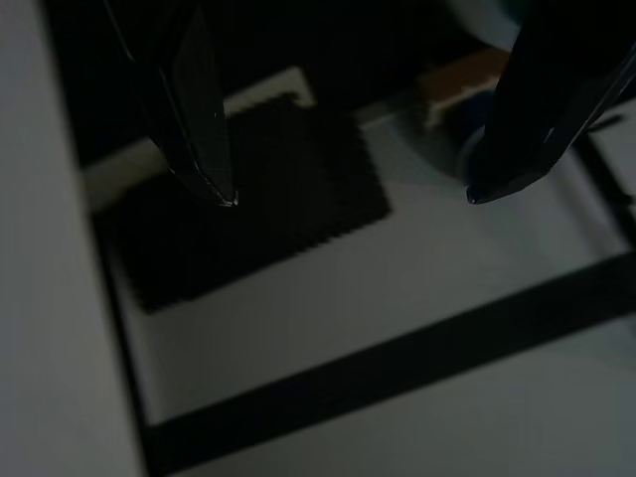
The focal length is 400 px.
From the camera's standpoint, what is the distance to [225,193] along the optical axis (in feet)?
0.341

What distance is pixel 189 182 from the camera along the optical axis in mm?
92

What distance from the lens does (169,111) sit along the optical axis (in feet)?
0.230
